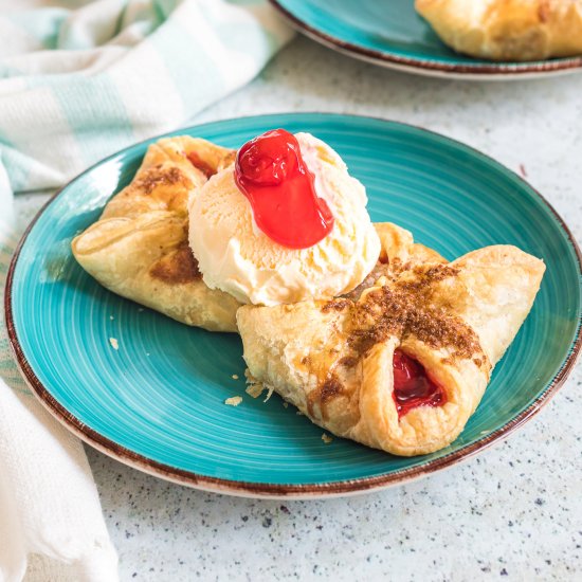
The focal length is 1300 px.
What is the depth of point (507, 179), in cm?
51.0
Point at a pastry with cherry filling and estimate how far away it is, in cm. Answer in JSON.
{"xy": [396, 343], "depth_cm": 42.5}
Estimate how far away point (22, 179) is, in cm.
56.0
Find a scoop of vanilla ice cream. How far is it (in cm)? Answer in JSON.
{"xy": [272, 260], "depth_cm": 44.8}
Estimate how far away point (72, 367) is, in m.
0.456
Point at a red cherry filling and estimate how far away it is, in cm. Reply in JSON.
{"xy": [282, 191], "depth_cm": 44.3}
